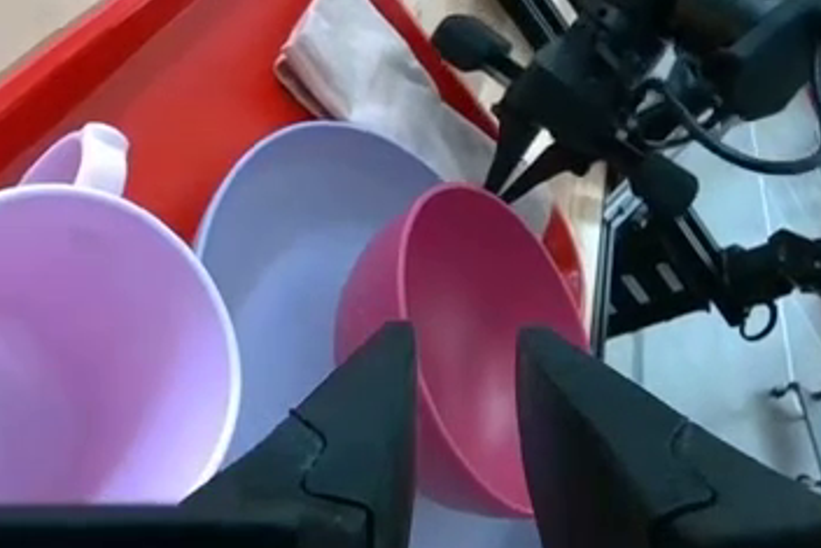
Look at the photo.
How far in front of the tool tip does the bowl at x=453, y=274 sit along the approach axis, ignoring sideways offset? Approximately 26.2 cm
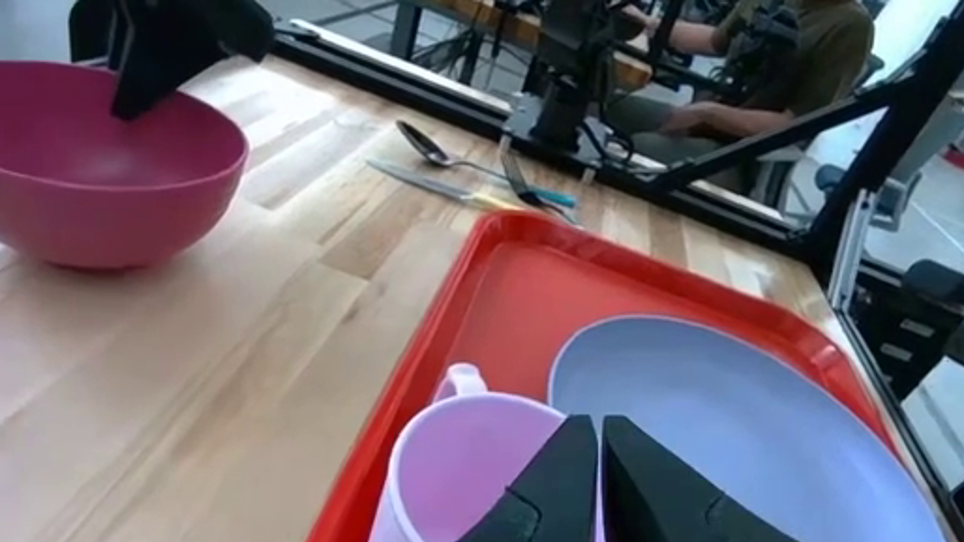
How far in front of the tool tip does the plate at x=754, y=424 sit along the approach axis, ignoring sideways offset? Approximately 29.3 cm
